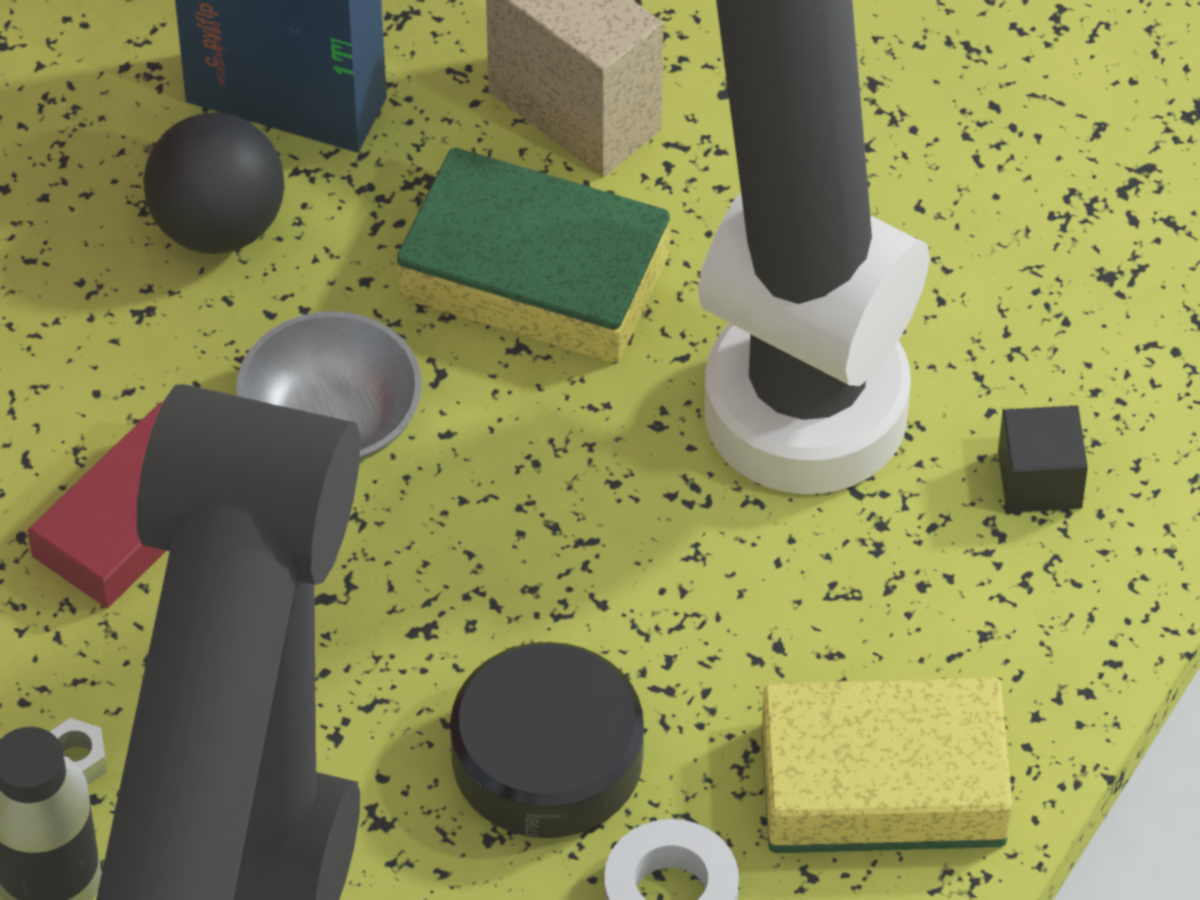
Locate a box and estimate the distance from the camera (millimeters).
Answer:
[579,73], 2346 millimeters

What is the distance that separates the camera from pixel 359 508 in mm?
2283

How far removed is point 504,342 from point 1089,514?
0.940 ft

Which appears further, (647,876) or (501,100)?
(501,100)

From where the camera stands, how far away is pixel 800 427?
2266 millimetres

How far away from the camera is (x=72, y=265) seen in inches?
93.06

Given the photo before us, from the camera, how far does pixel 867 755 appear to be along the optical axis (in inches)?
85.27

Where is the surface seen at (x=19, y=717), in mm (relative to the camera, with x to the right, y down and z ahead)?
(-259, 119, 2218)

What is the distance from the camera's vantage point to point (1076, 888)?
2.896 metres

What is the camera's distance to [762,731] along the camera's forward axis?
220.7 centimetres

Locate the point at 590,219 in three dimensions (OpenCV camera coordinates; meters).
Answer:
(-0.004, -0.108, 2.339)

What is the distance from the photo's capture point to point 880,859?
2175 millimetres

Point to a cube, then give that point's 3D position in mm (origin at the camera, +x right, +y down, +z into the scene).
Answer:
(1042,458), at (201, 4, 2256)

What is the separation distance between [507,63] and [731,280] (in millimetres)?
240

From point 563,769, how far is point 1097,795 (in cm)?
23.8

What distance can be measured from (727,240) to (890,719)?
0.224 metres

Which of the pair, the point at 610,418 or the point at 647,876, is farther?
the point at 610,418

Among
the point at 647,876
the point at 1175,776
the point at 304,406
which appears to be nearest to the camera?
the point at 647,876

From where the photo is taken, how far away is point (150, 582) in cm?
225.9
